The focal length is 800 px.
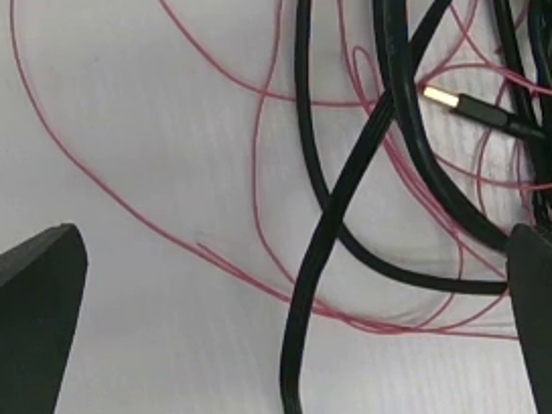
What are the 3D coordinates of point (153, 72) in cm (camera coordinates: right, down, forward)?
(-4.4, -4.9, 28.8)

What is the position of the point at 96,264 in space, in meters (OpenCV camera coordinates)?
(-0.066, 0.021, 0.297)

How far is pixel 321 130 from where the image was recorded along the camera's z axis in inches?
11.23

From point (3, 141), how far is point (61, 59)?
3.7 cm

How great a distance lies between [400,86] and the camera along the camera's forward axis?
0.241 metres

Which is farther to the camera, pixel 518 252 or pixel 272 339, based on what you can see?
pixel 272 339

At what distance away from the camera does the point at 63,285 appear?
0.465 feet

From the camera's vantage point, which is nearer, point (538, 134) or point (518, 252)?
point (518, 252)

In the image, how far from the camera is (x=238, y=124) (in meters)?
0.287

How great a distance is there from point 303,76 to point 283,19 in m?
0.022

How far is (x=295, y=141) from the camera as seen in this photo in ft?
0.940

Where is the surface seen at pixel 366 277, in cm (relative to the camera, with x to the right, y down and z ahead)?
(3.3, 2.5, 29.0)

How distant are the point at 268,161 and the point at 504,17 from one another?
97mm

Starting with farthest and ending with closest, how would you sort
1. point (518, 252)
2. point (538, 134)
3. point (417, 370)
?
point (417, 370), point (538, 134), point (518, 252)

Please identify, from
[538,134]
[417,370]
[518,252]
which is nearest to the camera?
[518,252]

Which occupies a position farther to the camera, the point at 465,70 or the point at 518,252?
the point at 465,70

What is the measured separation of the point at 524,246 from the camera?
144 mm

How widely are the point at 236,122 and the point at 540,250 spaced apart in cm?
16.9

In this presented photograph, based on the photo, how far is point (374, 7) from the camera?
0.277m

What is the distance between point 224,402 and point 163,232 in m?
0.067

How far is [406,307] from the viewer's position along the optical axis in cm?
29.0

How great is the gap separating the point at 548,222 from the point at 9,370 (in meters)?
0.207

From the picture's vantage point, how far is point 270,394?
0.297m
